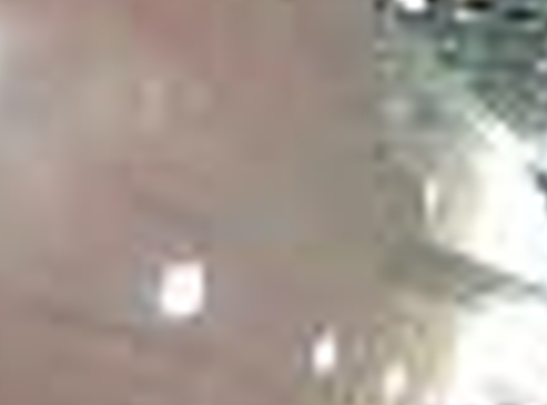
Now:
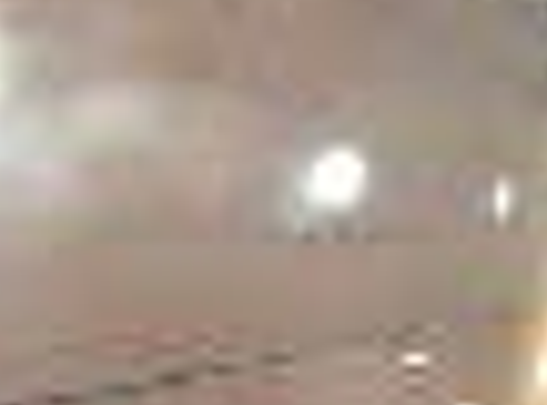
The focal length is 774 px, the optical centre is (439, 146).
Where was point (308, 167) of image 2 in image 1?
[161, 272]
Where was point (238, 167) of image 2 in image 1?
[98, 252]
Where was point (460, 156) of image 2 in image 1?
[301, 302]
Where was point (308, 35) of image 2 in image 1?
[196, 148]
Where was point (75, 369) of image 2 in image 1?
out of view
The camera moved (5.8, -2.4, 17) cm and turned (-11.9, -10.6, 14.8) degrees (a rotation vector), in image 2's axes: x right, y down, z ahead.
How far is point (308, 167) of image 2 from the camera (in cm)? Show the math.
In image 1: (161, 272)
Lens distortion: too large to triangulate
Depth by eye ≈ 344.1 cm
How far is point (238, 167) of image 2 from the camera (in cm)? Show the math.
In image 1: (98, 252)
Lens distortion: too large to triangulate
Depth by eye ≈ 303.8 cm
